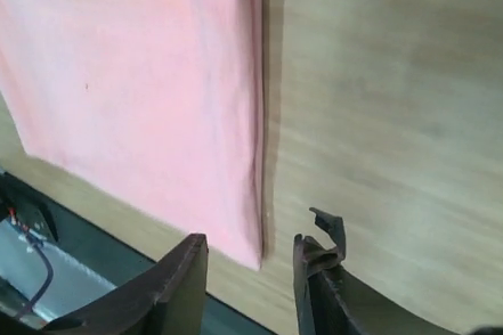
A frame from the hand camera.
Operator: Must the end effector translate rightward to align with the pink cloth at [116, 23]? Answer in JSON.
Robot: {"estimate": false}
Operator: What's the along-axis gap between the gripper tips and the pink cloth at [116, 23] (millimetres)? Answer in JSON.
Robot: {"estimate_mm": 125}
